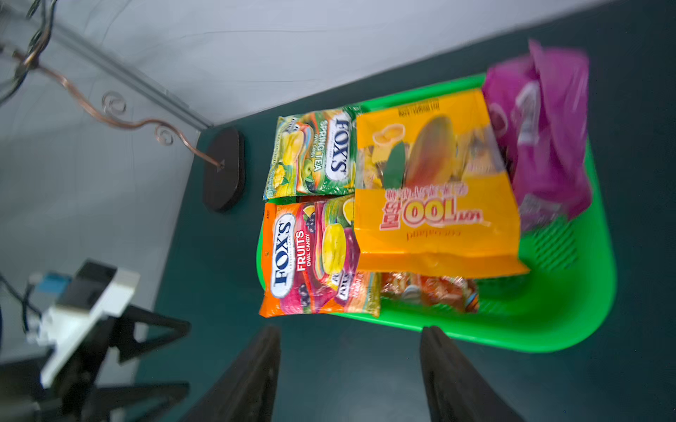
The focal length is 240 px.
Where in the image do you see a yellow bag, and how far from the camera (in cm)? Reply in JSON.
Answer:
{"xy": [434, 190], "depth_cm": 20.6}

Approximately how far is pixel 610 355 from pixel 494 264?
0.188 meters

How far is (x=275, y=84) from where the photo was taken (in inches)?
21.87

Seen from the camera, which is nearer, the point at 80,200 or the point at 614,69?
the point at 614,69

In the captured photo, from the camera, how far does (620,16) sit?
322mm

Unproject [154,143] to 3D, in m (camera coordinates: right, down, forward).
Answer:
(-0.500, -0.155, 0.626)

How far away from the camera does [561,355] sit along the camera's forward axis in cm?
24.8

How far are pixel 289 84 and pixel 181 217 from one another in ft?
1.409

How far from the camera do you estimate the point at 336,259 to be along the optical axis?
26.6cm

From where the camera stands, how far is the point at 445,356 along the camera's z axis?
72mm

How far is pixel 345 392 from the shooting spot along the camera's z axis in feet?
1.066

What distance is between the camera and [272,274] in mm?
302

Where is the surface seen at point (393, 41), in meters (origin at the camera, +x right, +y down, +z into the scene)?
(0.092, -0.284, 0.437)

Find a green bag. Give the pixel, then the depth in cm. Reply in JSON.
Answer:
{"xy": [315, 153], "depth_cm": 31.0}

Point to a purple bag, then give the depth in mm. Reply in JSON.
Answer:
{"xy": [542, 134], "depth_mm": 186}

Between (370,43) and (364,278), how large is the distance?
0.404 m

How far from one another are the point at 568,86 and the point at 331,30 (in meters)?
0.373

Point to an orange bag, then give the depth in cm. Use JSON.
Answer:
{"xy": [315, 259], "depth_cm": 27.9}

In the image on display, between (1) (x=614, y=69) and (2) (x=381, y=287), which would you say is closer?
(2) (x=381, y=287)

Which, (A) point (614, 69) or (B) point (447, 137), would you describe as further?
(A) point (614, 69)

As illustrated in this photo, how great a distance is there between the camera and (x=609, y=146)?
28.4 centimetres
